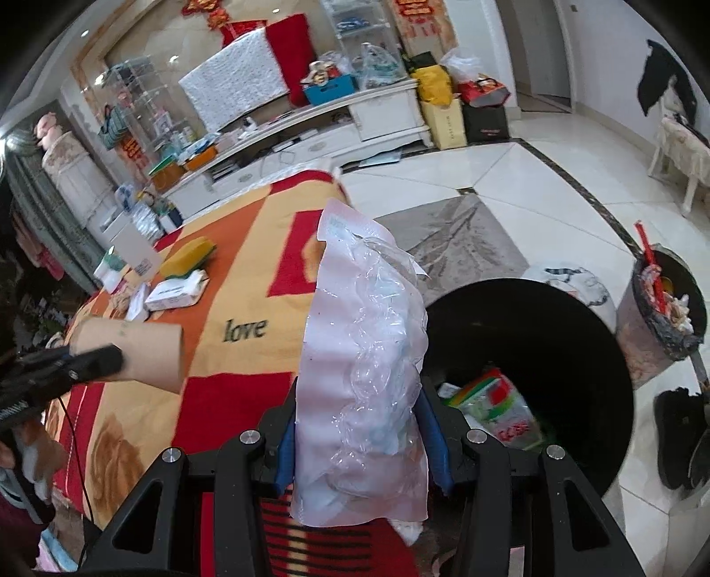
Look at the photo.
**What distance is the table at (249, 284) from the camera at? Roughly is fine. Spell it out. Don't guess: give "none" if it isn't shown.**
twenty-nine centimetres

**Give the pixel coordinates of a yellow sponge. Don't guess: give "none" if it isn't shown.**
(189, 255)

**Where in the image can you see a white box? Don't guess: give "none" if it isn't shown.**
(178, 293)

